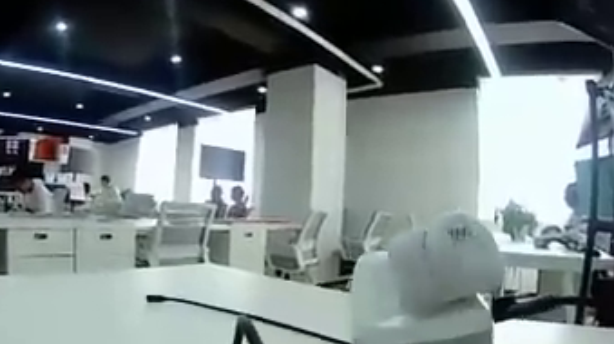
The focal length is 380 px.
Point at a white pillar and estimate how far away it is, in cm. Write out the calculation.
Position in the image: (303, 131)
Opposite edges: (263, 170), (342, 173)
Span in the image = sqrt((342 - 263)**2 + (173 - 170)**2) = 79 px
Physical span ~ 98.8 cm
Depth = focal length * physical span / span in the image = 380 * 98.8 / 79 = 475.2 cm
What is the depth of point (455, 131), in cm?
468.4
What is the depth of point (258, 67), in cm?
524.9
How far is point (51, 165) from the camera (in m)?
5.530
